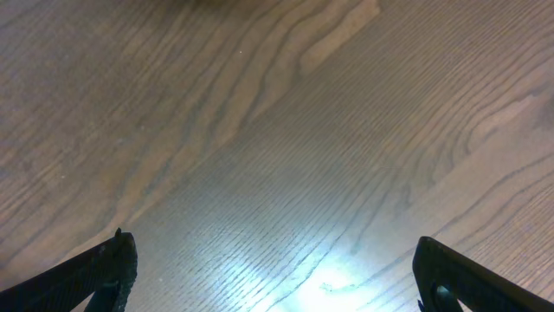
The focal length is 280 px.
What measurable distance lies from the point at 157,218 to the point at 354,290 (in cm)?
21.9

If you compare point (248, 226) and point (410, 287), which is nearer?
point (248, 226)

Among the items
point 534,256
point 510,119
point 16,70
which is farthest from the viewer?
point 534,256

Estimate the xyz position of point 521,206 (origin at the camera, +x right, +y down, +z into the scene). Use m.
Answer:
(0.276, 0.058, 0.311)

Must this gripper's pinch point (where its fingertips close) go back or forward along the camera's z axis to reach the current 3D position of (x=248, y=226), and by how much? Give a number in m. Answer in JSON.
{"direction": "forward", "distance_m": 0.189}

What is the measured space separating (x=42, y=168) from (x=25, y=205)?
0.130 feet

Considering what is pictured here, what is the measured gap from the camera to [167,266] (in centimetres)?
28.0

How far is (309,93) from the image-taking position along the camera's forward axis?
276 mm

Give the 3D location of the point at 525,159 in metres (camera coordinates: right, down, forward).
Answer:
(0.275, 0.006, 0.305)

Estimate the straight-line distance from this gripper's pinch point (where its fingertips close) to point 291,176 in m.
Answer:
0.189

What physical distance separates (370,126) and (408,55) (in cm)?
8.1

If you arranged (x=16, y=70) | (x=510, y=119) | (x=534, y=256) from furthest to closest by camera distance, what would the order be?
1. (x=534, y=256)
2. (x=510, y=119)
3. (x=16, y=70)

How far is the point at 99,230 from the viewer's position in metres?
0.271

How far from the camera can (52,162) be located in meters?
0.261

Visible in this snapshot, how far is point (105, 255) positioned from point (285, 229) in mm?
221

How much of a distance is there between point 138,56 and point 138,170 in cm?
10.6

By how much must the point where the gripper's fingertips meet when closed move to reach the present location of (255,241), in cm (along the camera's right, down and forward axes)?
(-1.9, 5.3, 19.1)

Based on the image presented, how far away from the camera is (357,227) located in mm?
294

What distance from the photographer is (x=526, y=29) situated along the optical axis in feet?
0.950

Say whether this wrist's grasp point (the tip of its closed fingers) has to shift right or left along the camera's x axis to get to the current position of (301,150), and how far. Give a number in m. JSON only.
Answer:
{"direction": "right", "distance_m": 0.027}

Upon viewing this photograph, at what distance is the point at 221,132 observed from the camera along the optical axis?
27.2 centimetres

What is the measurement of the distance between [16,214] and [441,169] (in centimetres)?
42.3

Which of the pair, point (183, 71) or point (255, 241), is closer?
point (183, 71)

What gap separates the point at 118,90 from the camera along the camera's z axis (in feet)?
0.852

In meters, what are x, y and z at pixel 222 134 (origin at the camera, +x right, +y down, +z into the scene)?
(-0.050, -0.019, 0.272)

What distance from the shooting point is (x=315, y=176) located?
285 millimetres

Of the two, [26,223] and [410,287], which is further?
[410,287]
